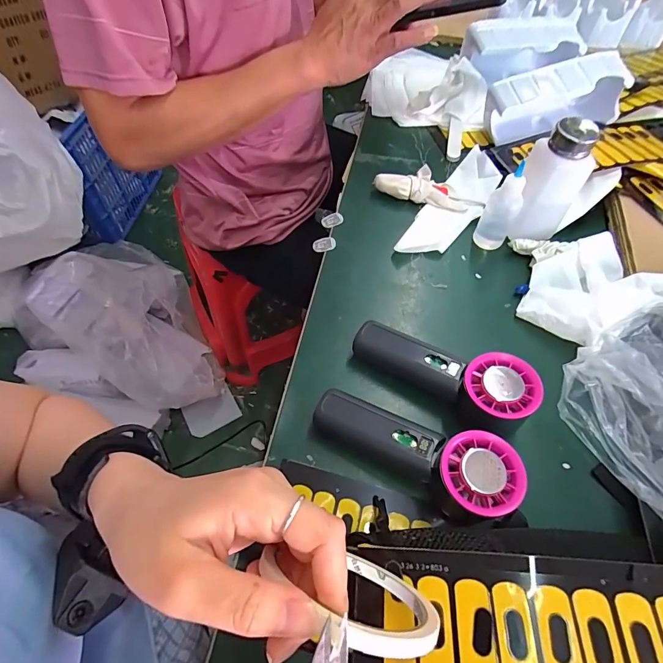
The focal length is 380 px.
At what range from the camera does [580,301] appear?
38.0 cm

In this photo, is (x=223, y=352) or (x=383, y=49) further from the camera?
(x=223, y=352)

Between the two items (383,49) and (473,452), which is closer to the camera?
(473,452)

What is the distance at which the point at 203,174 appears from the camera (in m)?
0.56

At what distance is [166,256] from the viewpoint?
137.7 cm

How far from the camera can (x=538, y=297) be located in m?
0.40

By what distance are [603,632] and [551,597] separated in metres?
0.03

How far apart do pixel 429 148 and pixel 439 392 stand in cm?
39.4

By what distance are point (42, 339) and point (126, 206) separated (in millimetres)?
596

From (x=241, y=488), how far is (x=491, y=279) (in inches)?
14.48

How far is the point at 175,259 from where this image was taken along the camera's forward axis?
138.6cm

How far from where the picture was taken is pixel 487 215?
0.43m

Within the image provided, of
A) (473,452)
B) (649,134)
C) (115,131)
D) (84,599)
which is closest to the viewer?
(84,599)

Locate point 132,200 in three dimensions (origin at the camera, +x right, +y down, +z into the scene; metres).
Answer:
(-0.712, -0.467, 1.364)

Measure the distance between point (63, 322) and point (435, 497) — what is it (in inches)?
37.59

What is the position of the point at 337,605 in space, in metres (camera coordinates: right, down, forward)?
(0.002, 0.108, 0.150)

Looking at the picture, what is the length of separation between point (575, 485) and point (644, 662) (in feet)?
0.48

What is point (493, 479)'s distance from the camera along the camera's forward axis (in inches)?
10.35

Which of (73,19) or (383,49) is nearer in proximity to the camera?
(73,19)

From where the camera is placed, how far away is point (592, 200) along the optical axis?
0.46 metres

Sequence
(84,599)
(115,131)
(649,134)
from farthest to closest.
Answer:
(649,134), (115,131), (84,599)

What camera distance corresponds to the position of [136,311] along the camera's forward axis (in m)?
0.93

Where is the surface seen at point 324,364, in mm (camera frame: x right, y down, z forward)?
(-7, 32, 367)
